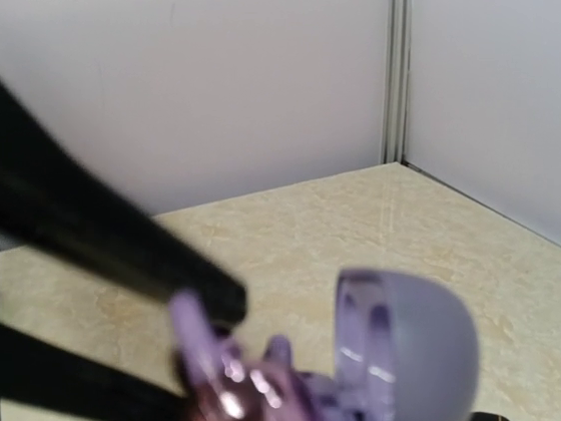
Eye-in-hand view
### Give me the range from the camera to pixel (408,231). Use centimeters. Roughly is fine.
71 cm

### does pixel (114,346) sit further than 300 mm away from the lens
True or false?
true

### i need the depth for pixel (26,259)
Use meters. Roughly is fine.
0.66 m

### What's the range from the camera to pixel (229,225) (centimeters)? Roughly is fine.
74 cm

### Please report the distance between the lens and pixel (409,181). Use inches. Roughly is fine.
34 in

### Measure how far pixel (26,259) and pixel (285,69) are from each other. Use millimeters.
501 mm

